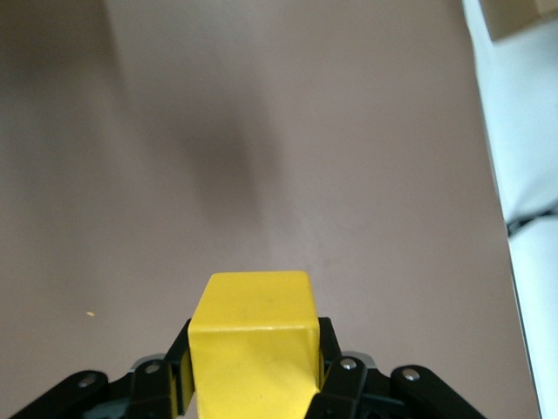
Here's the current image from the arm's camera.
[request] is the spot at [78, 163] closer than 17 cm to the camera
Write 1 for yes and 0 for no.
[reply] 0
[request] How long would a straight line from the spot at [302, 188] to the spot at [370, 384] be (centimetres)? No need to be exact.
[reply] 27 cm
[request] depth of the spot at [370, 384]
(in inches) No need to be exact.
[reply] 4 in
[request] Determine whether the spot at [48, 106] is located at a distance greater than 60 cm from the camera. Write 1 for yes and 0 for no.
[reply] 0
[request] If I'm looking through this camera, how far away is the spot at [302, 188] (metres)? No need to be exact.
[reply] 0.37 m
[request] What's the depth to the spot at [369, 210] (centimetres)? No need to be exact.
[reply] 37 cm
